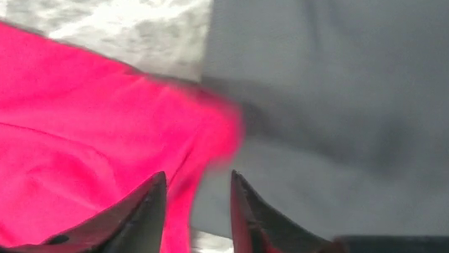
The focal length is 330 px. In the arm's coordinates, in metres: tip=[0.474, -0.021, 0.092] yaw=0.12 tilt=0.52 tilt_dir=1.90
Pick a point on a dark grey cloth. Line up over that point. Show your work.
Dark grey cloth: pixel (339, 39)
Spot straight below the gripper: (212, 134)
Offset right in the image ≈ 0.065 m
Offset up in the image ≈ 0.059 m
Image right, in the arm's axes = (cos(yaw), sin(yaw)) = (cos(0.12), sin(0.12)) = (0.993, 0.120)
Image up, in the arm's axes = (-sin(yaw), cos(yaw)) = (-0.120, 0.993)
Move = offset right × image right + offset up × image up = 0.065 × (0.993, 0.120) + 0.059 × (-0.120, 0.993) = (0.057, 0.066) m
Target = tip + move = (0.474, -0.021) + (0.057, 0.066) = (0.531, 0.045) m
Length of the move = √(0.057² + 0.066²) = 0.087 m
Lined up already (within 0.02 m)? 0.087 ≥ 0.02, so no
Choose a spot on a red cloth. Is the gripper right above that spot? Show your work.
Red cloth: pixel (50, 128)
Spot straight below the gripper: (212, 134)
Offset right in the image ≈ -0.118 m
Offset up in the image ≈ -0.005 m
Image right, in the arm's axes = (cos(yaw), sin(yaw)) = (cos(0.12), sin(0.12)) = (0.993, 0.120)
Image up, in the arm's axes = (-sin(yaw), cos(yaw)) = (-0.120, 0.993)
Move = offset right × image right + offset up × image up = -0.118 × (0.993, 0.120) + (-0.005) × (-0.120, 0.993) = (-0.117, -0.019) m
Target = tip + move = (0.474, -0.021) + (-0.117, -0.019) = (0.357, -0.040) m
Length of the move = √((-0.117)² + (-0.019)²) = 0.119 m
Lined up (within 0.02 m)? 0.119 ≥ 0.02, so no
